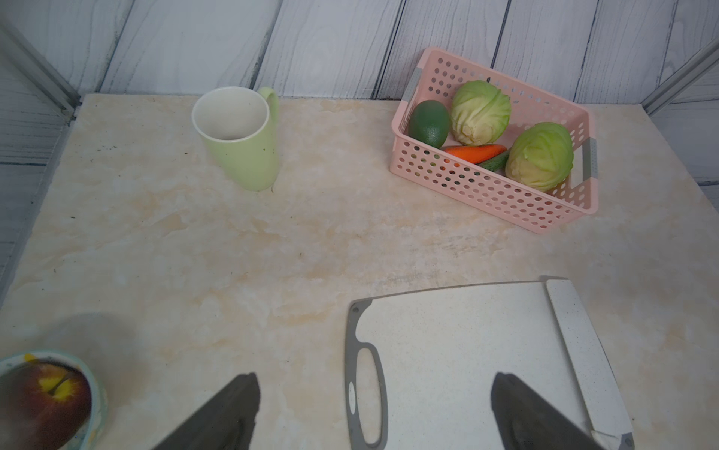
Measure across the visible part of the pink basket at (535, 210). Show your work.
True span: about 20.7 cm
Edge pixels: (477, 208), (527, 84)
Apparent span = sqrt((527 - 477)^2 + (208 - 84)^2) = 134 px
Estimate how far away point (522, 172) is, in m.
0.373
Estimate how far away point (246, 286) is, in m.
0.305
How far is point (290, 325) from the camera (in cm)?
29.5
